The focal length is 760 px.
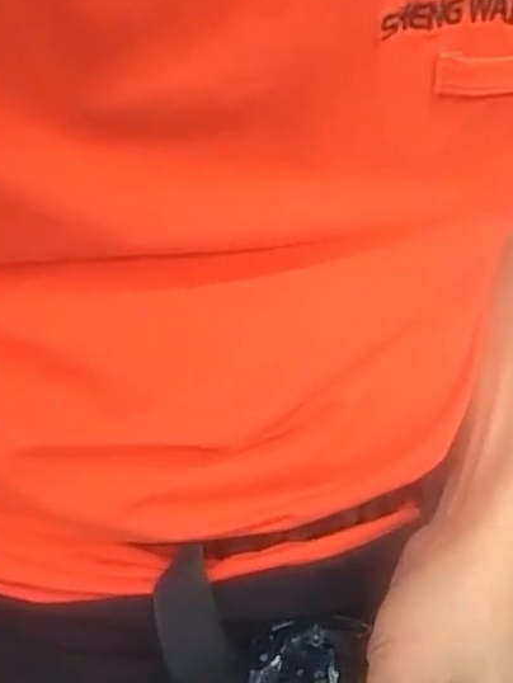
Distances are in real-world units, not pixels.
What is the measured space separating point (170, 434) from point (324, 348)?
0.063 m

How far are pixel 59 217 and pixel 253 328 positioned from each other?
7.2 centimetres

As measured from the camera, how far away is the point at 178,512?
11.10 inches

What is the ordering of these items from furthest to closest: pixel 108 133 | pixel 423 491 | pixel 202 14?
pixel 423 491 > pixel 108 133 > pixel 202 14

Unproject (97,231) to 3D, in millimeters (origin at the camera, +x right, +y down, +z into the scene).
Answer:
(-48, -33, 247)

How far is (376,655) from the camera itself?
26.5 centimetres

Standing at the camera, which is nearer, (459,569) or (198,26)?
(198,26)

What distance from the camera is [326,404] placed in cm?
27.8

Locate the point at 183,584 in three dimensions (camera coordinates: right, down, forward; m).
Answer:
(-0.028, 0.094, 0.294)

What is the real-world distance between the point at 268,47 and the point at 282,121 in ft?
0.076

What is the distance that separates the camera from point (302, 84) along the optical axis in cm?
22.6

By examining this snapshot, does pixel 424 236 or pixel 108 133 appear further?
pixel 424 236

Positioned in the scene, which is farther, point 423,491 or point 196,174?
point 423,491

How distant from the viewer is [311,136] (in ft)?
0.782

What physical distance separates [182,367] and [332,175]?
8.3 centimetres

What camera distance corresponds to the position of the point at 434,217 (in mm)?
263

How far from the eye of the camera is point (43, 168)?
22.9 centimetres

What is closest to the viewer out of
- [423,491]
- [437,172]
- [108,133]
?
[108,133]

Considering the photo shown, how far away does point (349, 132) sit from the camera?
0.239m

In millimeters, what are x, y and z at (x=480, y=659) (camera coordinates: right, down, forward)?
(78, 111, 249)

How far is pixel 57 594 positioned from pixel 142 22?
8.65 inches

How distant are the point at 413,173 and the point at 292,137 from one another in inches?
1.69

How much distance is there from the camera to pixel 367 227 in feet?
0.855
